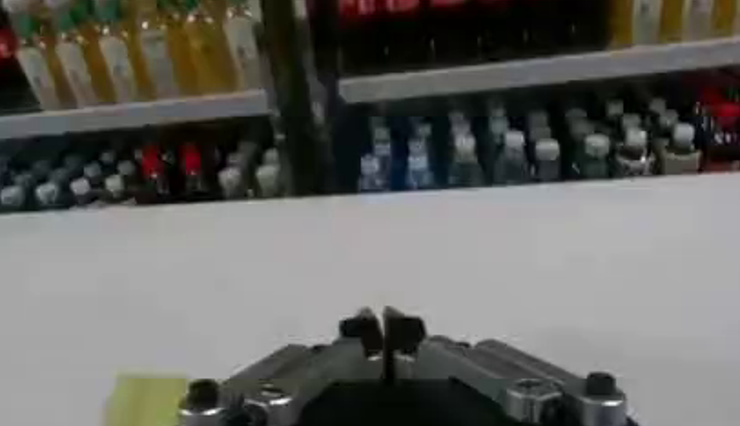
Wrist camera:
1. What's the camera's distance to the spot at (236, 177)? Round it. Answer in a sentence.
The z-distance from the camera to the spot at (236, 177) is 109 cm.
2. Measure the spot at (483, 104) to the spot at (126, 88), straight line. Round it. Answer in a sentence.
The spot at (483, 104) and the spot at (126, 88) sit about 64 cm from each other.
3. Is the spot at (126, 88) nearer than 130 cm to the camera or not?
Yes.
